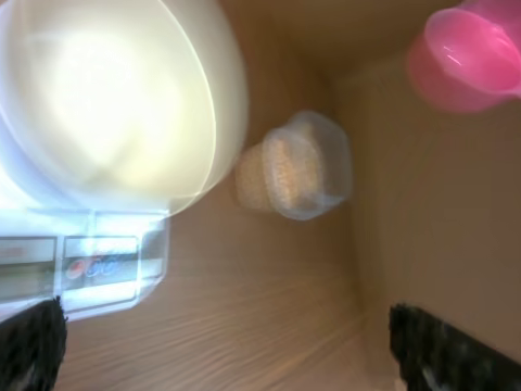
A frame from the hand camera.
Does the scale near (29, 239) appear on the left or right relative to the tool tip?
left
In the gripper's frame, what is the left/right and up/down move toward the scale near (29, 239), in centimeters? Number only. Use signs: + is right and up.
[-13.6, -5.5]
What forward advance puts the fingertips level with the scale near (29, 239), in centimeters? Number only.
12.3
